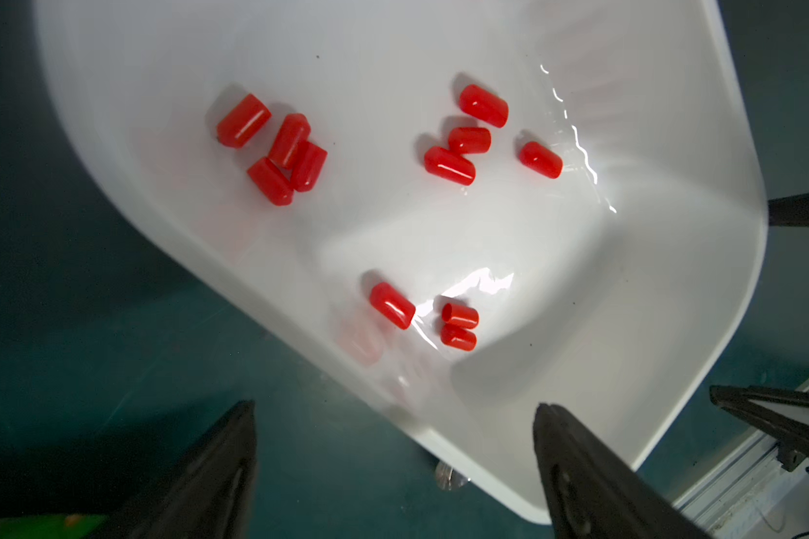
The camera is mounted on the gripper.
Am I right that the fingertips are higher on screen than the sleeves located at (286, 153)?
No.
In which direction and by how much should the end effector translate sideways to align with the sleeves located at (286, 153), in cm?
The left/right displacement of the sleeves located at (286, 153) relative to the tool tip is 4.3 centimeters to the left.
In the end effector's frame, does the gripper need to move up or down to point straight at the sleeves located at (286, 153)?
For pointing at the sleeves located at (286, 153), the required vertical shift in the gripper's frame is up.
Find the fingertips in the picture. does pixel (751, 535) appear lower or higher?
In the picture, pixel (751, 535) appears lower than the fingertips.
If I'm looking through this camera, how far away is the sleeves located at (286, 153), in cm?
Looking through the camera, the sleeves located at (286, 153) are about 12.4 centimeters away.
